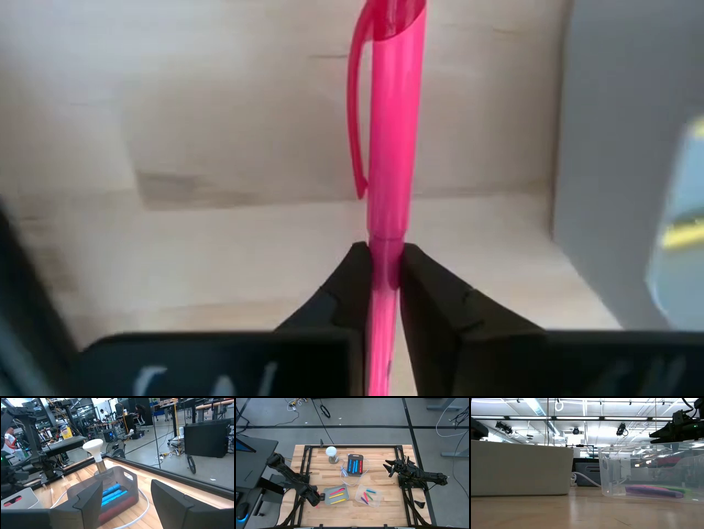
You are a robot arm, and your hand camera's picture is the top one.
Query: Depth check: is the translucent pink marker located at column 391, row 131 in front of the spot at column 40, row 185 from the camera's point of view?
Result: Yes.
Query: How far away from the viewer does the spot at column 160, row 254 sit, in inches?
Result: 5.3 in.
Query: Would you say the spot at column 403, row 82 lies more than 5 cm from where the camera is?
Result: Yes.
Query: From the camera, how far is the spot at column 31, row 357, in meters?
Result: 0.137 m.
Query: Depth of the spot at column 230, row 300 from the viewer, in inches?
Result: 5.9 in.
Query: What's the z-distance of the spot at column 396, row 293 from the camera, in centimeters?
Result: 10.1 cm.
